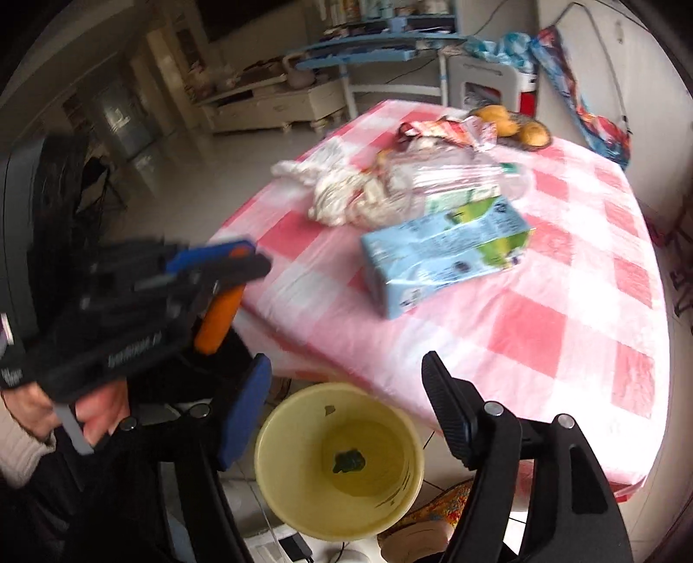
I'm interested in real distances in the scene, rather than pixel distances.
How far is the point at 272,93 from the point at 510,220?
1.769m

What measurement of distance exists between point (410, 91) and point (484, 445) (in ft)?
4.829

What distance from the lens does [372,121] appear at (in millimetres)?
389

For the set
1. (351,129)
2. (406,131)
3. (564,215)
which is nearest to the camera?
(564,215)

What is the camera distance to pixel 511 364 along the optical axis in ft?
0.484

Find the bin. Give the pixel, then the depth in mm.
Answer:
(277,490), 289 mm

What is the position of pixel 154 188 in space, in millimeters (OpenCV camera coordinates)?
(-1672, -895, 1747)

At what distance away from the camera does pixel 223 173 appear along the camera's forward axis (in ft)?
4.644

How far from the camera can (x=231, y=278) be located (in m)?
0.138

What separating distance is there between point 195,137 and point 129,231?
1566 mm

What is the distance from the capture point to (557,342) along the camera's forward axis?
145 mm

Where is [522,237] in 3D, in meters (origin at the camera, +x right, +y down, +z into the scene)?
(0.125, -0.038, 0.157)

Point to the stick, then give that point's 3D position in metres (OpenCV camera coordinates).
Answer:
(219,321), at (-0.071, 0.017, 0.137)

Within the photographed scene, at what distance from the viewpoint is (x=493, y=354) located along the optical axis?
0.508 feet

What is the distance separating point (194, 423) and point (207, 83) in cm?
269.8

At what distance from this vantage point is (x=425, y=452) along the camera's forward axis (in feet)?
1.500

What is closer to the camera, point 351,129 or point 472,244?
point 472,244

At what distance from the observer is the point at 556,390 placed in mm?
127

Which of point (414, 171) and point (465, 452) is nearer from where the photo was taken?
point (465, 452)
